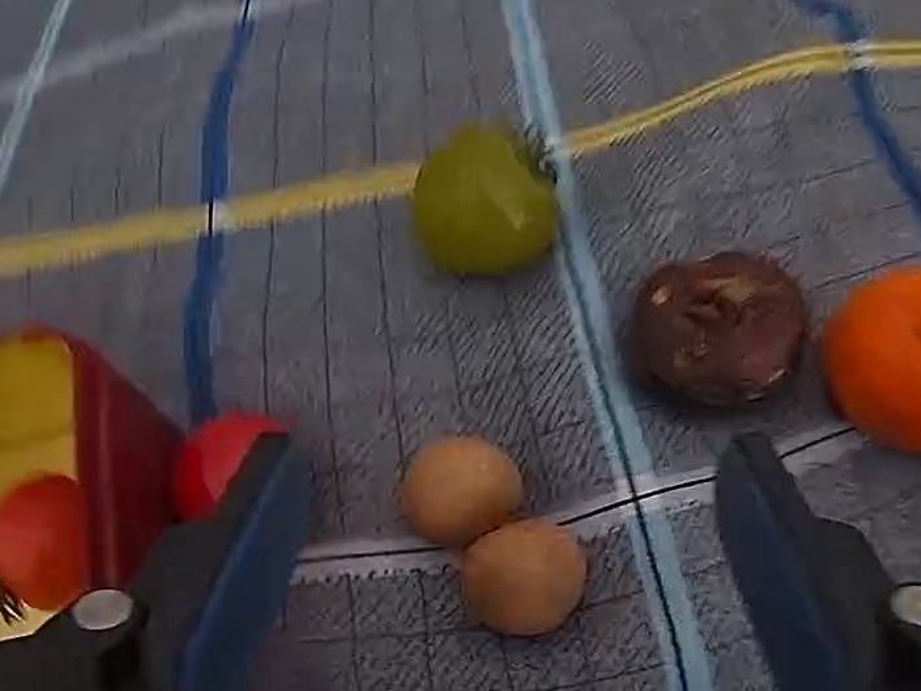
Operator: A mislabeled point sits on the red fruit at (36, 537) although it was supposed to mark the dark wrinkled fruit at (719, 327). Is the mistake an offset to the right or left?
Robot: left
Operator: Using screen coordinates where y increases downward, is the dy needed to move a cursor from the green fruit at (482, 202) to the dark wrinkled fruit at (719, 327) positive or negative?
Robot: positive
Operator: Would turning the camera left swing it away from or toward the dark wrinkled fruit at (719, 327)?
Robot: away from
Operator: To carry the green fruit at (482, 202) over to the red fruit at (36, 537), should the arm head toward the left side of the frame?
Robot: yes
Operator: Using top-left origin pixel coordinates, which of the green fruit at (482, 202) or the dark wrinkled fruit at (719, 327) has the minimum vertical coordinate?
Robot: the green fruit
